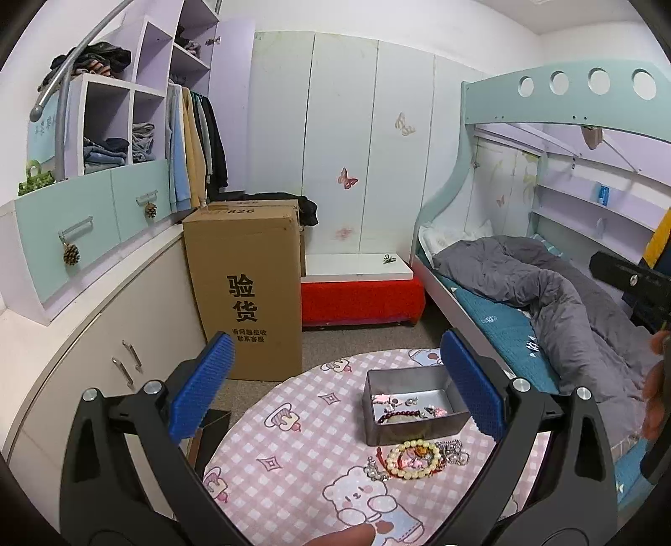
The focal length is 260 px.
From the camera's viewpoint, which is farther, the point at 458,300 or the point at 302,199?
the point at 302,199

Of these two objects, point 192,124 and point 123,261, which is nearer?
point 123,261

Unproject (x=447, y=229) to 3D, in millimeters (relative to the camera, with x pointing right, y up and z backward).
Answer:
(771, 206, -1697)

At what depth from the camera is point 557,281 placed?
2.724 feet

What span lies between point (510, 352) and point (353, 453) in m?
0.85

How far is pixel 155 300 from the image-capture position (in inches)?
26.63

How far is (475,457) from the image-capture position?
9.56 inches

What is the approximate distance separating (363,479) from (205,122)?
1403mm

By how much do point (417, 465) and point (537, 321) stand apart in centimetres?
105.3

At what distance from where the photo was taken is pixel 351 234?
168.3 cm

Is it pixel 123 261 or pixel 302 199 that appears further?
pixel 302 199

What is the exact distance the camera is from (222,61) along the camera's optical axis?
105.3 cm

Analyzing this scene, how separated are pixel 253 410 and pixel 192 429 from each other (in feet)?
1.05

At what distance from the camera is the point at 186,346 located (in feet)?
2.84

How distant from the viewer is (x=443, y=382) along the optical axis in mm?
360

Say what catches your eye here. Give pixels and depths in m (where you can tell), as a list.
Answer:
- red bench (361, 294): 1.438 m
- dark red bead bracelet (403, 413)
- tall cardboard box (247, 290): 0.963 m
- grey duvet (545, 290): 0.897 m
- grey metal tin (377, 424): 0.256 m
- cream bead bracelet (413, 459)

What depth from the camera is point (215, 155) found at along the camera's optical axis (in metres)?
1.17

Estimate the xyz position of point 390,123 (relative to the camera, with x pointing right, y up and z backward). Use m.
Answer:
(0.326, 0.833, -1.420)
